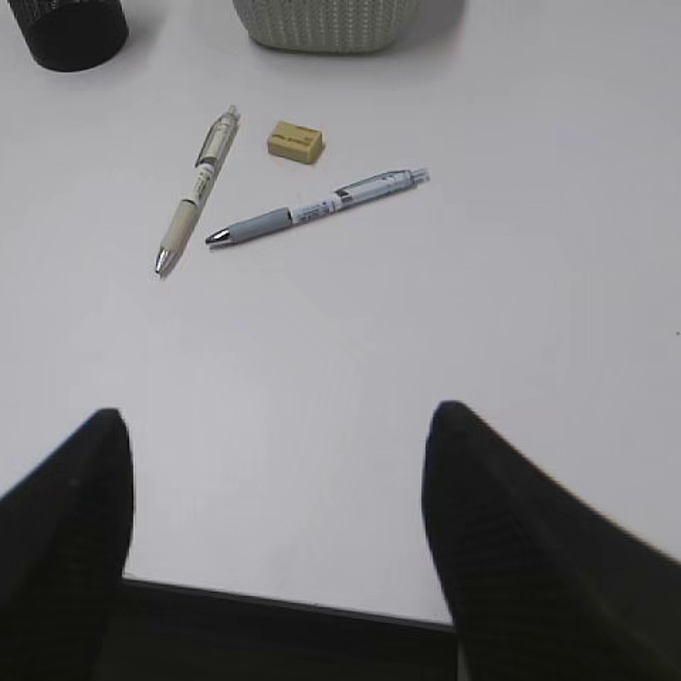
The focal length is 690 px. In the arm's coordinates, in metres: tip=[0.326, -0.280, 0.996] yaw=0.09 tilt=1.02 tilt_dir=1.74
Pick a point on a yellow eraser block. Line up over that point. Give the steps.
Yellow eraser block: pixel (298, 142)
Going straight down, the gripper lands at: (337, 646)
Offset right in the image ≈ -0.006 m
Offset up in the image ≈ 0.294 m
Image right, in the arm's axes = (cos(yaw), sin(yaw)) = (cos(0.09), sin(0.09)) = (0.996, 0.090)
Image up, in the arm's axes = (-sin(yaw), cos(yaw)) = (-0.090, 0.996)
Move = offset right × image right + offset up × image up = -0.006 × (0.996, 0.090) + 0.294 × (-0.090, 0.996) = (-0.032, 0.292) m
New position = tip + move = (0.326, -0.280) + (-0.032, 0.292) = (0.294, 0.012) m
Length of the move = √((-0.032)² + 0.292²) = 0.294 m
Lined up to begin with (within 0.02 m)? 0.294 ≥ 0.02, so no
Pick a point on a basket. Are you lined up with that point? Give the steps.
Basket: pixel (348, 27)
Going straight down, the gripper lands at: (337, 646)
Offset right in the image ≈ 0.034 m
Offset up in the image ≈ 0.383 m
Image right, in the arm's axes = (cos(yaw), sin(yaw)) = (cos(0.09), sin(0.09)) = (0.996, 0.090)
Image up, in the arm's axes = (-sin(yaw), cos(yaw)) = (-0.090, 0.996)
Move = offset right × image right + offset up × image up = 0.034 × (0.996, 0.090) + 0.383 × (-0.090, 0.996) = (-0.001, 0.385) m
New position = tip + move = (0.326, -0.280) + (-0.001, 0.385) = (0.325, 0.105) m
Length of the move = √((-0.001)² + 0.385²) = 0.385 m
Lined up (within 0.02 m)? 0.385 ≥ 0.02, so no
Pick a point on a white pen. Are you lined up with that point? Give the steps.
White pen: pixel (222, 134)
Going straight down, the gripper lands at: (337, 646)
Offset right in the image ≈ -0.056 m
Offset up in the image ≈ 0.312 m
Image right, in the arm's axes = (cos(yaw), sin(yaw)) = (cos(0.09), sin(0.09)) = (0.996, 0.090)
Image up, in the arm's axes = (-sin(yaw), cos(yaw)) = (-0.090, 0.996)
Move = offset right × image right + offset up × image up = -0.056 × (0.996, 0.090) + 0.312 × (-0.090, 0.996) = (-0.084, 0.306) m
New position = tip + move = (0.326, -0.280) + (-0.084, 0.306) = (0.242, 0.026) m
Length of the move = √((-0.084)² + 0.306²) = 0.317 m
Lined up (within 0.02 m)? 0.317 ≥ 0.02, so no
